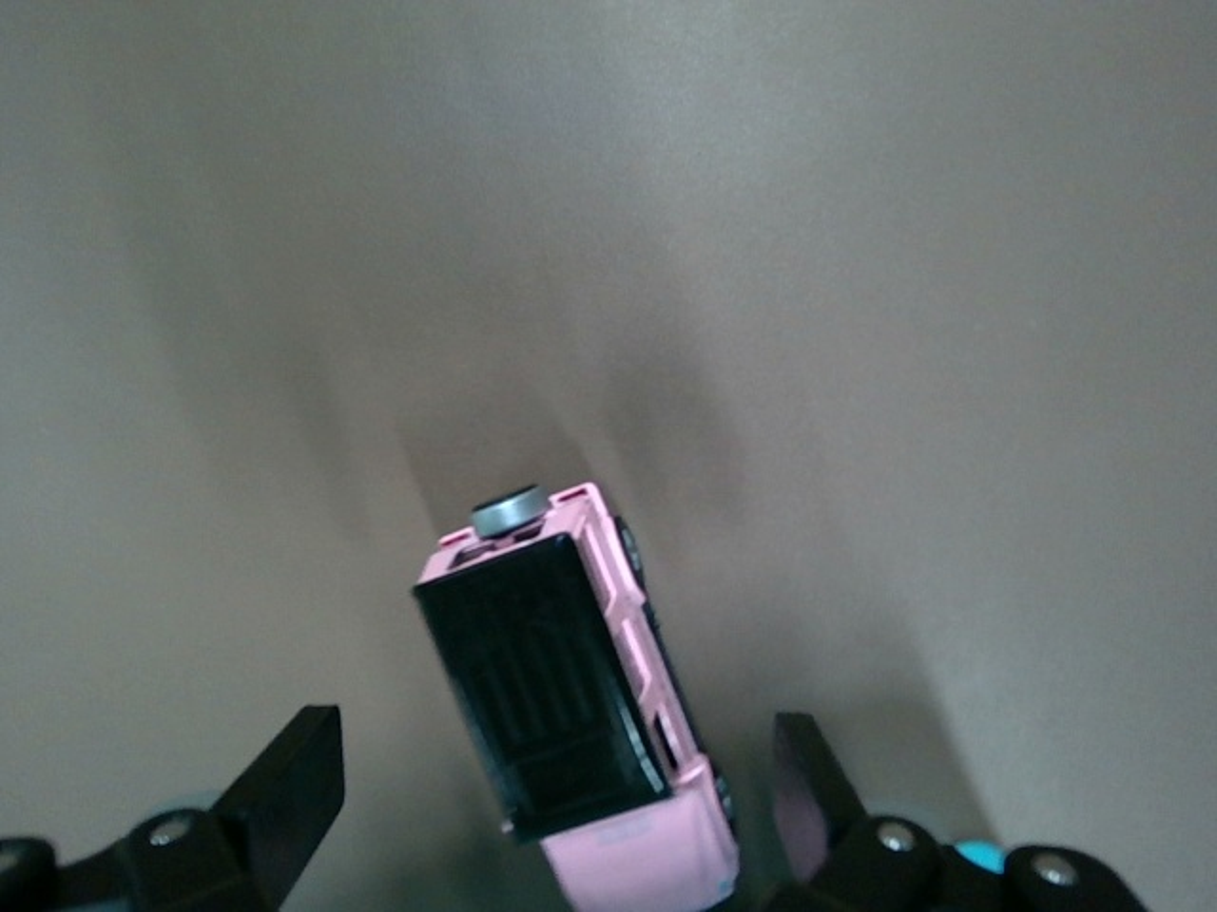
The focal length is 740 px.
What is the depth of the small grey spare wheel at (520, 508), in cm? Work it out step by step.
Actual size ≈ 2.0 cm
Edges: (474, 527), (549, 497)
Size in pixels = √((549 − 474)² + (527 − 497)²) = 81 px
Depth = focal length × actual size / size in pixels = 740 × 2.0 / 81 = 18.3 cm
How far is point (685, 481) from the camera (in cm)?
21.9
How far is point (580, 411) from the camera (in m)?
0.219
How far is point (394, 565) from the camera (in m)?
0.228
